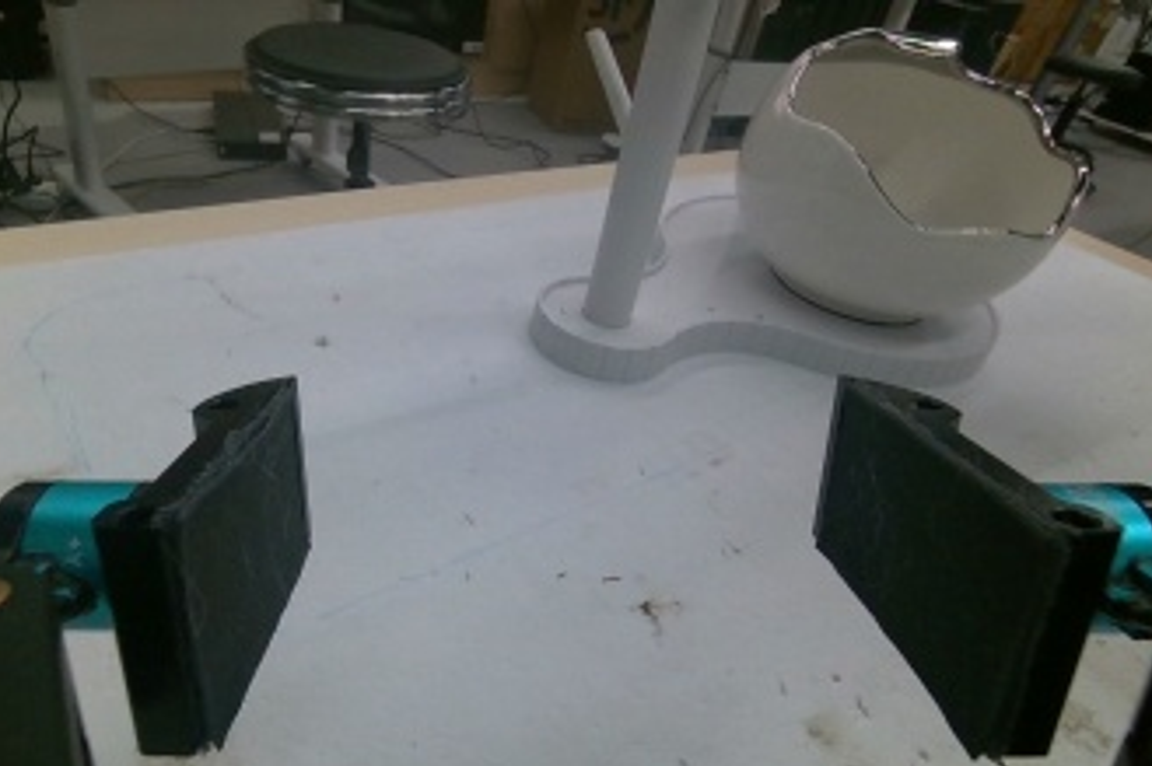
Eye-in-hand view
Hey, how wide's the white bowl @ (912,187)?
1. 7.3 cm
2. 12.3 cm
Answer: 2
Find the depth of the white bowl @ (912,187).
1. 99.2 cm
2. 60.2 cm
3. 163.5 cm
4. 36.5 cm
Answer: 4
